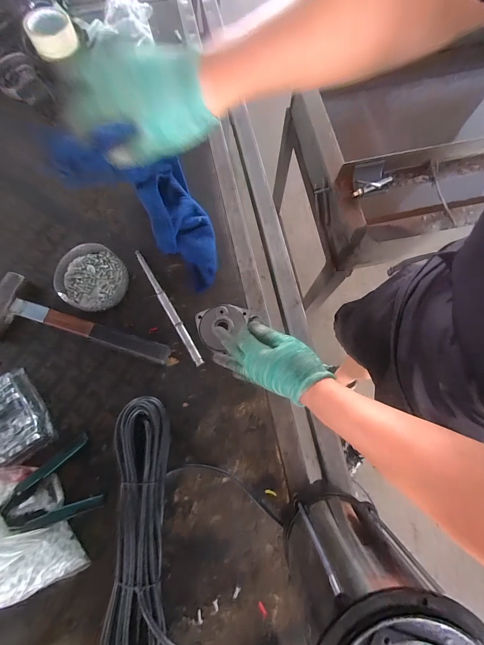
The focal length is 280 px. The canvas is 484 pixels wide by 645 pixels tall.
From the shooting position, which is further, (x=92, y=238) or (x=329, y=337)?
(x=329, y=337)

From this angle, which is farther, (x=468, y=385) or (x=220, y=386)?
(x=220, y=386)

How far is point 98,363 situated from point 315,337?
40.62 inches

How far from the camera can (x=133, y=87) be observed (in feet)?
0.864

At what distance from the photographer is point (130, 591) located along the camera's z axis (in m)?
0.377

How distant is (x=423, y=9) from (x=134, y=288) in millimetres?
516

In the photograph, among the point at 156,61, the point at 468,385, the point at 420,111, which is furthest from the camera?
the point at 420,111

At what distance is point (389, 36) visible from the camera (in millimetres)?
260

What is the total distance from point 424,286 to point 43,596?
0.729 metres

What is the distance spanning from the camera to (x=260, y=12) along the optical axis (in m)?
0.253

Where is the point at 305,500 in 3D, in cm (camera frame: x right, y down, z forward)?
(8.7, 24.3, 38.6)

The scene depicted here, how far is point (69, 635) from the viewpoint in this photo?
0.417 metres

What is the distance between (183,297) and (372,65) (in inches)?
16.08

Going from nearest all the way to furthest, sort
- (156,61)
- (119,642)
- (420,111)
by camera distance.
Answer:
(156,61), (119,642), (420,111)

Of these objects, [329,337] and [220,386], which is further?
[329,337]

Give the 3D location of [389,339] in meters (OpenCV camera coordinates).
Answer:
(0.252, 0.029, 0.485)

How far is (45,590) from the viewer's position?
42.4 cm

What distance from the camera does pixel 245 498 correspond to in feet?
1.466

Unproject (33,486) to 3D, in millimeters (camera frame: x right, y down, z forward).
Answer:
(-327, 258, 445)

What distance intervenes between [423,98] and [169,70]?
29.87 inches

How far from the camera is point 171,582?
43.2 cm

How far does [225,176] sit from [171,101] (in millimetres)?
339

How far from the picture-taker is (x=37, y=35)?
23.18 inches
